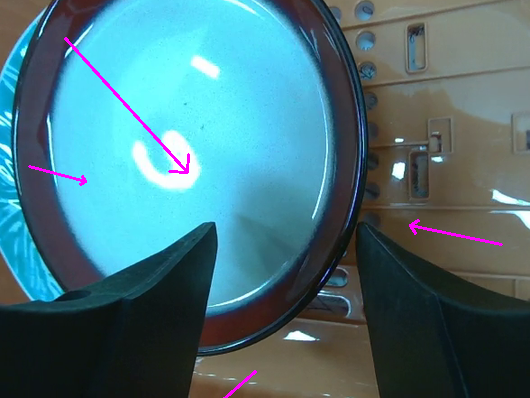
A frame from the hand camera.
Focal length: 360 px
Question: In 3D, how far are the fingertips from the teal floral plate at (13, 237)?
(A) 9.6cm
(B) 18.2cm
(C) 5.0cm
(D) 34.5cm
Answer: (B)

